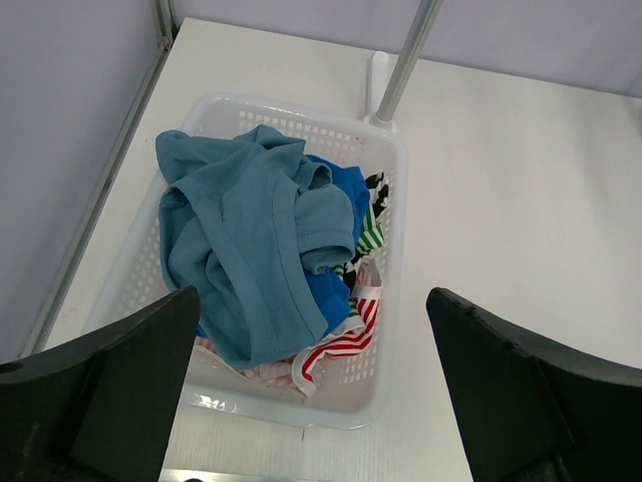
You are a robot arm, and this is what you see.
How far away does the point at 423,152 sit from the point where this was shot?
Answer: The picture puts the point at 423,152 at a depth of 62.2 centimeters.
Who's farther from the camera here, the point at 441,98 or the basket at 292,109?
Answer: Comparing the basket at 292,109 and the point at 441,98, the more distant object is the point at 441,98.
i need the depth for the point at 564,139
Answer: The camera sees the point at 564,139 at a depth of 68.7 centimeters.
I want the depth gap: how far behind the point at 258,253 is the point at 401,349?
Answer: The point at 401,349 is more remote from the camera than the point at 258,253 by 14.1 centimeters.
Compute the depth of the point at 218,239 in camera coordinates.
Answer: The point at 218,239 appears at a camera distance of 32.5 centimeters.
